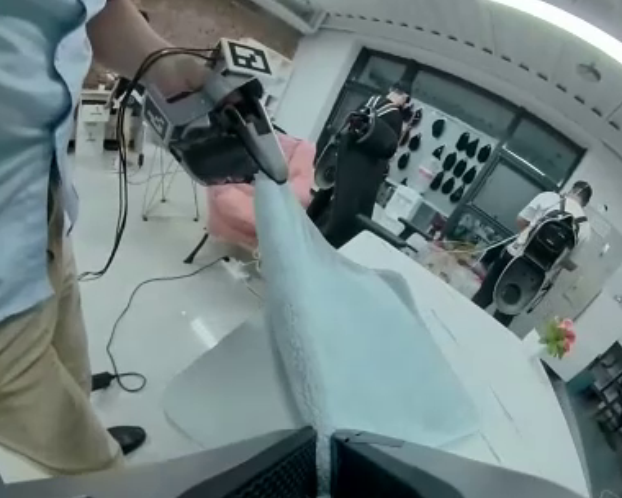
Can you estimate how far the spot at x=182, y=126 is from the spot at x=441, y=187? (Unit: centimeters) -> 363
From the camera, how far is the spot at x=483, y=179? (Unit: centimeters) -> 288
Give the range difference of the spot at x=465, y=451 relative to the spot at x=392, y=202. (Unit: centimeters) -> -288
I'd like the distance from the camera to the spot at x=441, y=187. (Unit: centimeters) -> 324
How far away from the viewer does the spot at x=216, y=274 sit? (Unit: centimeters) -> 149
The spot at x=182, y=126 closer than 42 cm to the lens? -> Yes
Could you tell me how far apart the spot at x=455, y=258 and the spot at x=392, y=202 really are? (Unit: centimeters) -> 104
